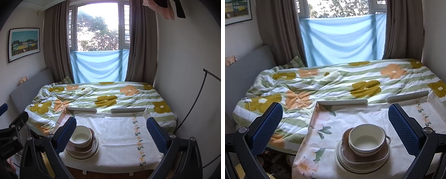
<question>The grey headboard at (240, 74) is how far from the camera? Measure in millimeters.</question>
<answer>Its depth is about 942 mm.</answer>
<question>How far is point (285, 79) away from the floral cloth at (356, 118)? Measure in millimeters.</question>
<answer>Approximately 877 mm.</answer>
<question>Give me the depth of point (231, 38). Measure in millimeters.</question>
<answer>Around 866 mm.</answer>
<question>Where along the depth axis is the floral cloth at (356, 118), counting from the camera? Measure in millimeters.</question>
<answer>It's 576 mm away.</answer>
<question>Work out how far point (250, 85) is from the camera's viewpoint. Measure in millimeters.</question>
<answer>1050 mm, roughly.</answer>
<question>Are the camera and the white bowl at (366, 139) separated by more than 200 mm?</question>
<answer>Yes</answer>
